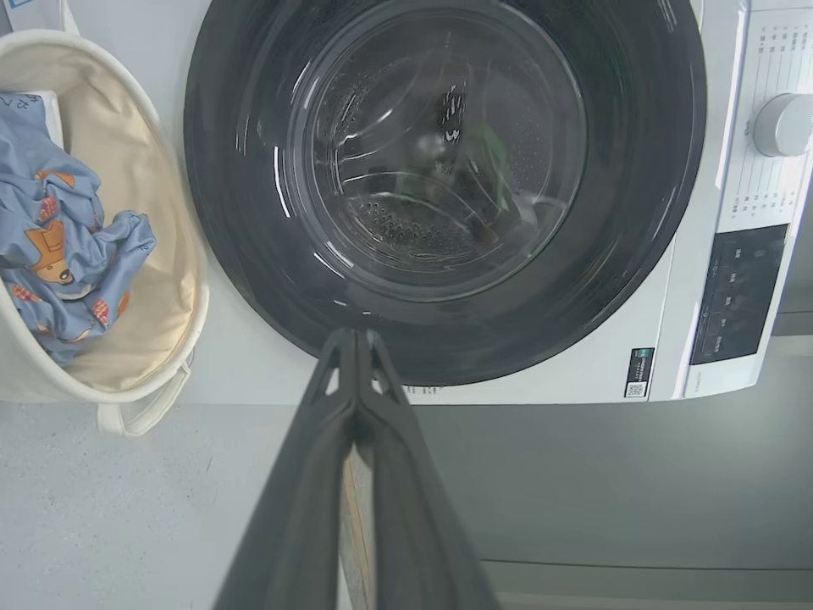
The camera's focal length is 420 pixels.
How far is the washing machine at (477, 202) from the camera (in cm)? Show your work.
Physical size ≈ 63.0 cm
Edges: (194, 202), (804, 202)
Size in the image = 804 - 194 = 610 px
Distance from the camera = focal length · physical size / size in the image = 420 · 63.0 / 610 = 43.4 cm
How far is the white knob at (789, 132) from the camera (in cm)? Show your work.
Physical size ≈ 5.6 cm
Edges: (789, 94), (789, 156)
Size in the image = 156 - 94 = 62 px
Distance from the camera = focal length · physical size / size in the image = 420 · 5.6 / 62 = 37.9 cm
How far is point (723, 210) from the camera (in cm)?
40.3
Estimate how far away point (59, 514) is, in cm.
53.1
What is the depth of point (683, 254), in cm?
42.7
